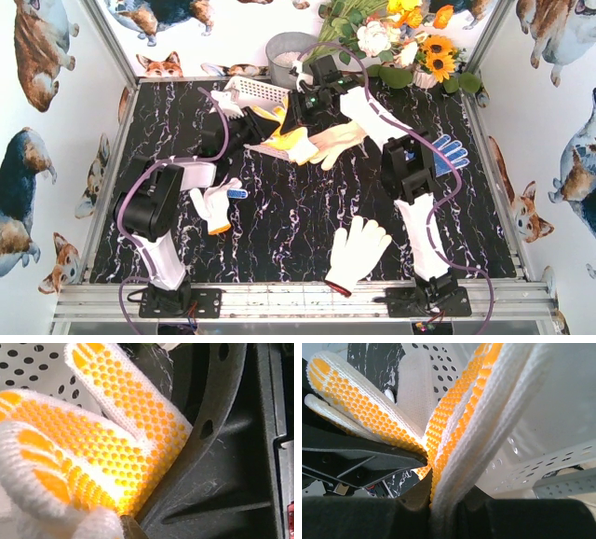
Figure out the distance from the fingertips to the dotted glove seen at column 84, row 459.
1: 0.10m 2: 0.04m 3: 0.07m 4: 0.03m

4

